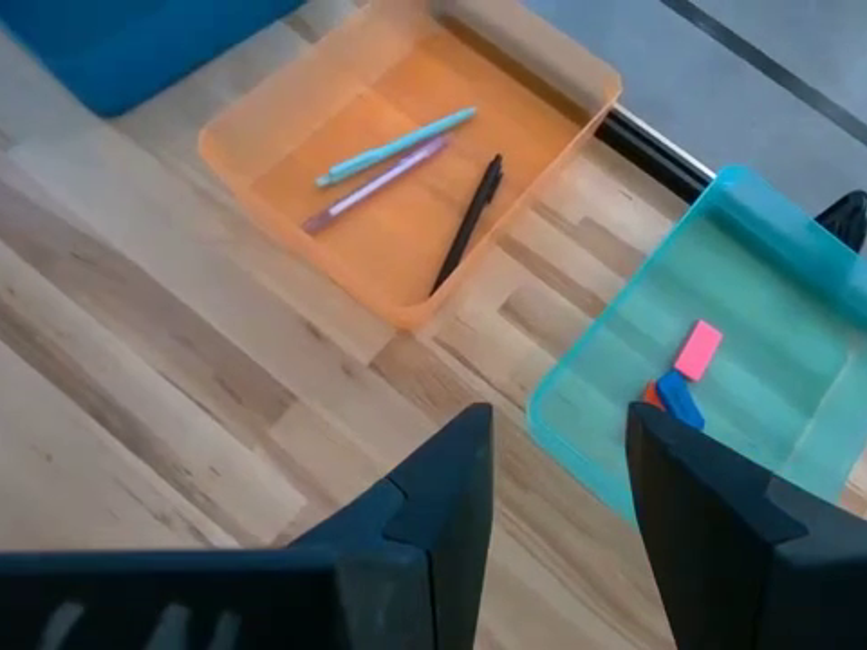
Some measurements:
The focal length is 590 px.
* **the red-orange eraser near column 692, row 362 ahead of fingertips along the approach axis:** 12.0 inches
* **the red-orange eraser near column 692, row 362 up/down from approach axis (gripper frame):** down 4.9 inches
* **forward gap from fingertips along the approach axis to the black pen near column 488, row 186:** 14.8 inches
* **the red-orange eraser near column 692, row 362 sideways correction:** right 4.8 inches
